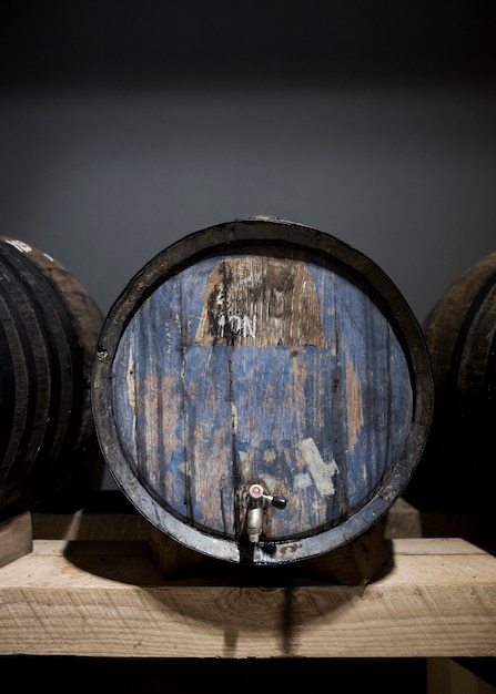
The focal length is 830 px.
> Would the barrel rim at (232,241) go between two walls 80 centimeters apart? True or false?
true
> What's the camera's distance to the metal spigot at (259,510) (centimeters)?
132.8 centimeters
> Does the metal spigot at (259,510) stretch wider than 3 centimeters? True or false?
true
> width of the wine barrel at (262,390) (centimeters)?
56.6 centimeters
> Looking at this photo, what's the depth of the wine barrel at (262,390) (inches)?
54.0 inches
